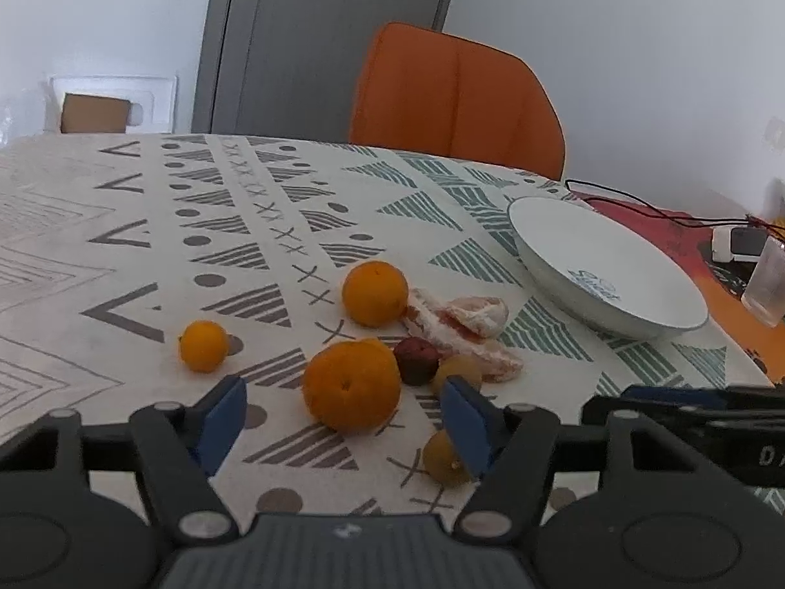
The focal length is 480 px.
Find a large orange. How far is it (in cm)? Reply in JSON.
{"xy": [353, 382], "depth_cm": 19.6}
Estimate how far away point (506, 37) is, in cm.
136.1
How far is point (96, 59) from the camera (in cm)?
134.4
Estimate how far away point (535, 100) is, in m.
0.870
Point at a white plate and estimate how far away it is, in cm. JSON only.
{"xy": [611, 278], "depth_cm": 40.3}
